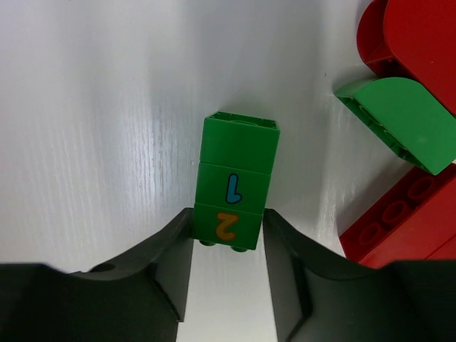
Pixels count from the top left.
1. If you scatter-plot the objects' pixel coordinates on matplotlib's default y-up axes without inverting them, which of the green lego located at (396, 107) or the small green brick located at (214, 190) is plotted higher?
the small green brick
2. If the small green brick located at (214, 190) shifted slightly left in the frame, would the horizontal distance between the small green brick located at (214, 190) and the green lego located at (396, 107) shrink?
no
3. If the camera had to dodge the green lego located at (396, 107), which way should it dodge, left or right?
left
